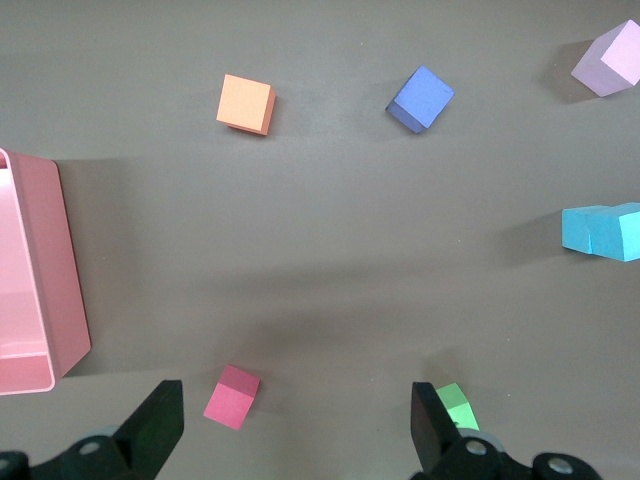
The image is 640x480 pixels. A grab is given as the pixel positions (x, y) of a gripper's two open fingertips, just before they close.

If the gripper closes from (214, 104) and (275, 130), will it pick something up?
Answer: Yes

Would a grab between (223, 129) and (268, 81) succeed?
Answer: Yes

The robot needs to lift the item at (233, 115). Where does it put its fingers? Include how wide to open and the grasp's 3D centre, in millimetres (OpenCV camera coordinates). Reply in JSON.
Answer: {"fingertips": [[218, 99], [276, 114]], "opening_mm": 81, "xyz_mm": [-103, -186, 526]}

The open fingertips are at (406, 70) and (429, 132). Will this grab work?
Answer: Yes

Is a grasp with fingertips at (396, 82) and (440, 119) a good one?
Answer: Yes

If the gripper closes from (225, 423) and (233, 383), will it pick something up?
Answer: No

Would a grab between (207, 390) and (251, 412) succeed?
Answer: Yes

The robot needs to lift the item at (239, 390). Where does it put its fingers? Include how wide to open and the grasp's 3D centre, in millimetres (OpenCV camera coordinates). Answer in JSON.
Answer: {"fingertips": [[209, 386], [255, 405]], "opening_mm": 79, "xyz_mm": [-140, 235, 599]}

